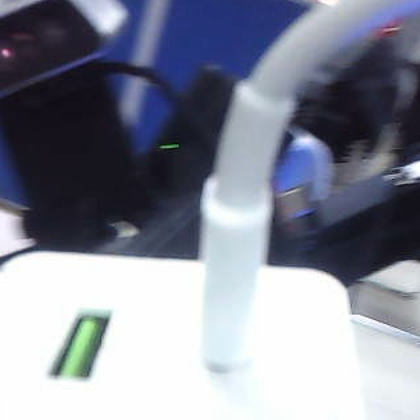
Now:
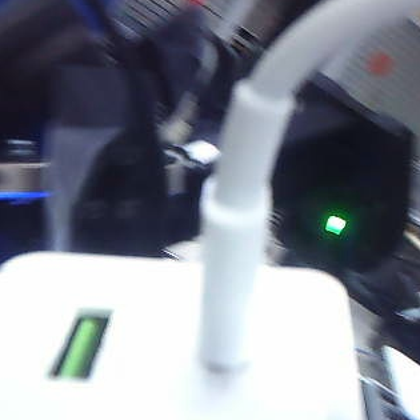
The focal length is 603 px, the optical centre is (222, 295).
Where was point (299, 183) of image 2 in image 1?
out of view
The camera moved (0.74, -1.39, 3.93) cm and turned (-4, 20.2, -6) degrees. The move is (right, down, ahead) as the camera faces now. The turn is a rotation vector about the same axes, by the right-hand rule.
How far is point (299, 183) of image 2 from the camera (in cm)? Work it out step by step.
Same point in image 1: out of view, so can't triangulate
Estimated depth ≈ 36.7 cm
